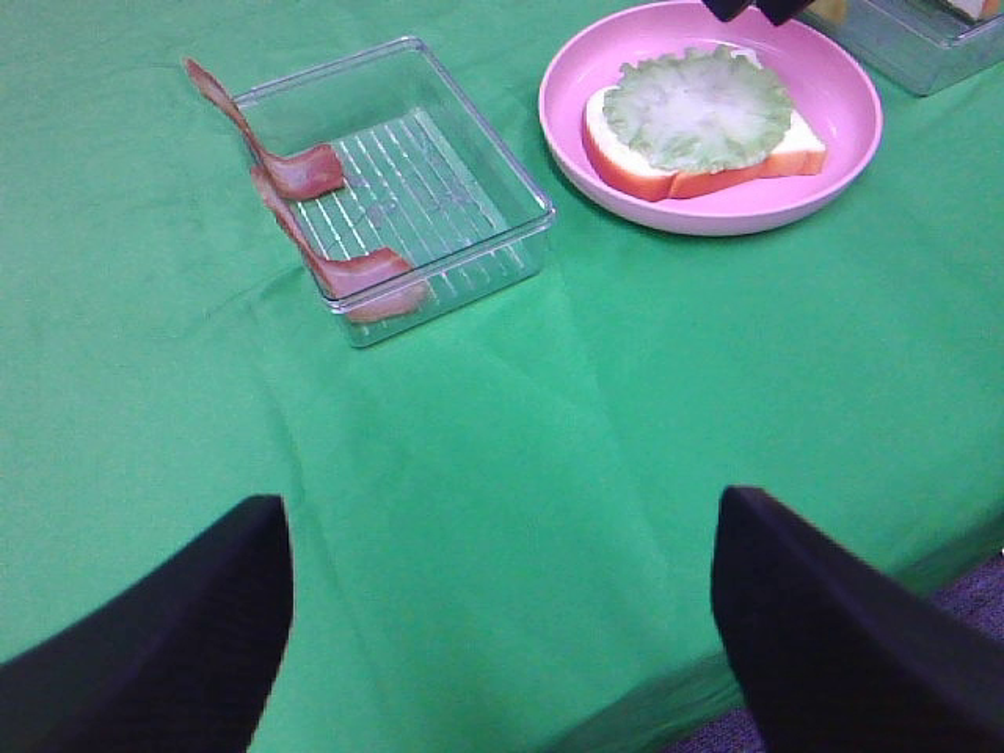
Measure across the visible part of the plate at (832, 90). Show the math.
Physical size ≈ 20.6 cm
Opposite edges: (538, 96), (877, 143)
Size in the image = sqrt((877 - 538)^2 + (143 - 96)^2) = 342 px
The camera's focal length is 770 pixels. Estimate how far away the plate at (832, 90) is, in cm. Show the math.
Depth = focal length * physical size / size in the image = 770 * 20.6 / 342 = 46.4 cm
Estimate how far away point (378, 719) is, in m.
0.32
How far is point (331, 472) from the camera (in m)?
0.39
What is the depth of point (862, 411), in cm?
39.4
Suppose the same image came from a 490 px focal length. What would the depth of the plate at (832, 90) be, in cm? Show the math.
Depth = focal length * physical size / size in the image = 490 * 20.6 / 342 = 29.5 cm
